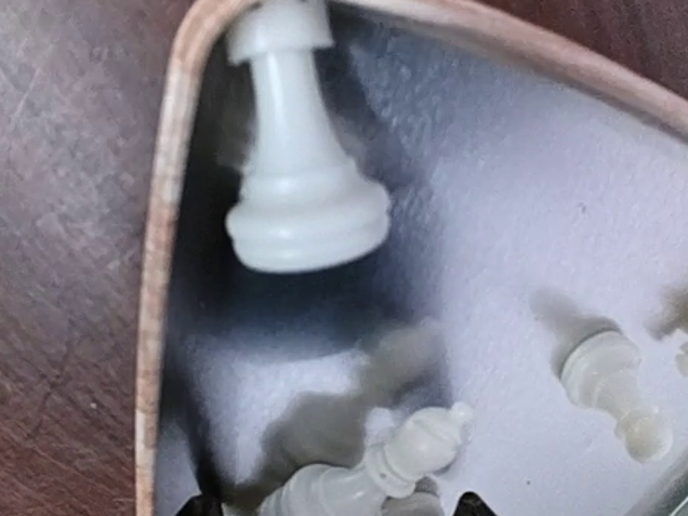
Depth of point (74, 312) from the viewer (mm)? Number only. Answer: 69
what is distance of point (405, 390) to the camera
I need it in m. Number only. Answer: 0.082
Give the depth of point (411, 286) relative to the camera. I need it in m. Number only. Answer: 0.072
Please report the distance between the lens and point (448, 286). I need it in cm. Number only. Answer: 7.3
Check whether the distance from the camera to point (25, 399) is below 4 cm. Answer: Nope
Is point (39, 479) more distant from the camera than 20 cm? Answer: Nope
